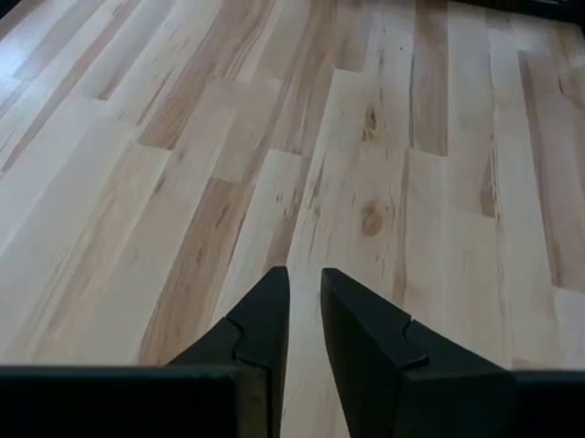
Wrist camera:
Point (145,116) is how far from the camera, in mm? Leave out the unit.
402
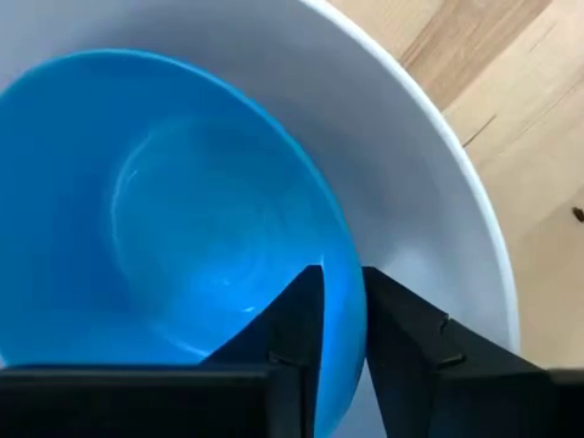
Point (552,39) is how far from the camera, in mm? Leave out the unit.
104
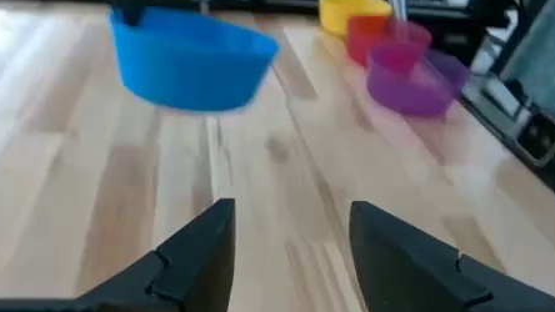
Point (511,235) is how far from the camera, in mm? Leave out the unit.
354
